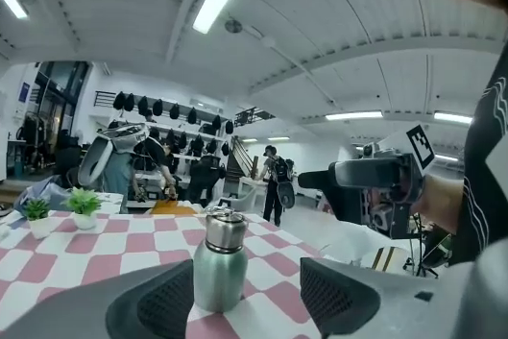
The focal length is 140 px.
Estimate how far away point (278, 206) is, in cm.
253.5
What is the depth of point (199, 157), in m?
2.356
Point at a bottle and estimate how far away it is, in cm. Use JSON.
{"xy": [220, 258], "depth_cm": 15.8}
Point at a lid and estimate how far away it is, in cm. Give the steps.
Position in the image: (227, 226)
Opposite edges: (206, 228), (246, 228)
Apparent span = 246 - 206 = 40 px
Real span ≈ 4.5 cm
Depth = focal length · real span / apparent span = 140 · 4.5 / 40 = 15.8 cm
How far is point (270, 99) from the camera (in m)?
3.257
